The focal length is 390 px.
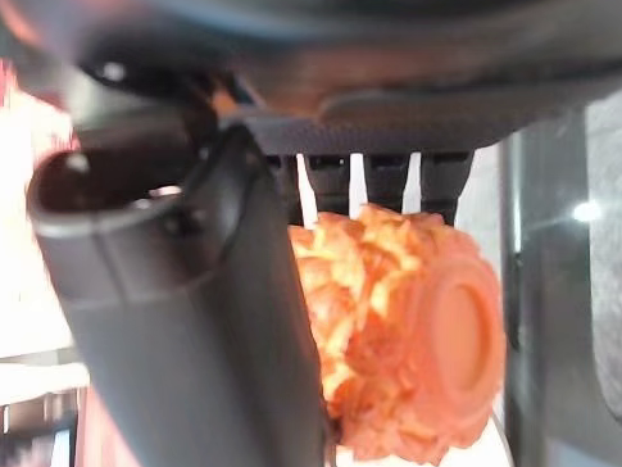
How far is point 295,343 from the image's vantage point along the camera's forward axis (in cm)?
6.0

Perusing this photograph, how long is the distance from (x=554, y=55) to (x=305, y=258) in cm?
8.2

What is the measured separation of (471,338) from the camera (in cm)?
10.7

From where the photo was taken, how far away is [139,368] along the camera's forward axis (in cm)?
5.1

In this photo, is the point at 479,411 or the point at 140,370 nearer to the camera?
the point at 140,370

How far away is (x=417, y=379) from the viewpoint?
0.306 feet

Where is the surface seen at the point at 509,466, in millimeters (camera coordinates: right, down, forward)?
(142, 166, 253)

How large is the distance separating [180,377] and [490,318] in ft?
0.31

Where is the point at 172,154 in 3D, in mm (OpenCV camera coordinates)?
(-17, -10, 52)

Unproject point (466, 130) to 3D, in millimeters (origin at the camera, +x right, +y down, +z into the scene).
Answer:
(28, -19, 70)

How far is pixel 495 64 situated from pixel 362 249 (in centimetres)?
6.7

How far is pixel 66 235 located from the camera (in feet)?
0.15

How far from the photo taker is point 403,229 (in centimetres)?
11.0

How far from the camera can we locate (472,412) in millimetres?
102

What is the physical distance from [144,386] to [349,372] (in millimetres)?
54

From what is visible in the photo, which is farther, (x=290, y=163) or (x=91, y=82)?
(x=290, y=163)

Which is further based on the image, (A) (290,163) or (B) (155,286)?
(A) (290,163)

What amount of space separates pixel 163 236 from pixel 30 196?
1.7cm

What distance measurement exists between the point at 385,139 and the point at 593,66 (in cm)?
3.6

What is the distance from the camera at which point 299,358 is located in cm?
6.1

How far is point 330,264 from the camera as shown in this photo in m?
0.11
